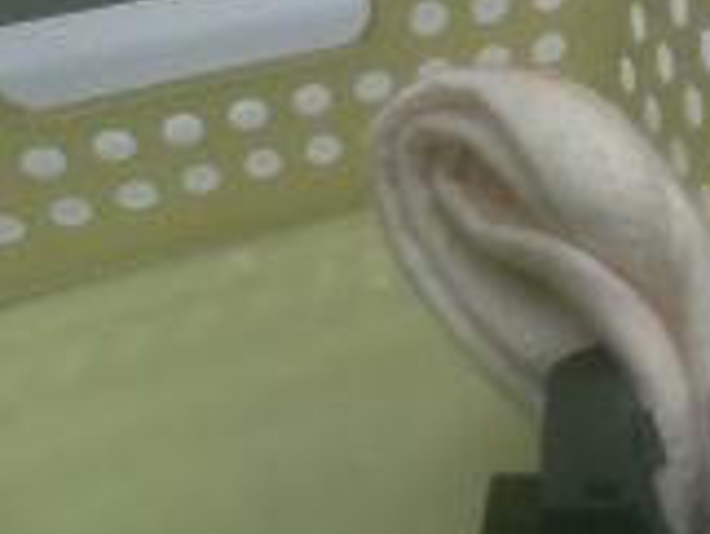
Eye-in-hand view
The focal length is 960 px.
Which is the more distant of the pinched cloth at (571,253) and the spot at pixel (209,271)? the spot at pixel (209,271)
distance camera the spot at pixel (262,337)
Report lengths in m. 0.243 meters
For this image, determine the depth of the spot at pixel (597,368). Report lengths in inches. 4.1 inches
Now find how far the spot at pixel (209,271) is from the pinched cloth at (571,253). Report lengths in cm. 15.9 centimeters
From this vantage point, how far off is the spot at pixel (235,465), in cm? 22.4 centimeters
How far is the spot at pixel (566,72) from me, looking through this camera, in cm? 24.8 centimeters
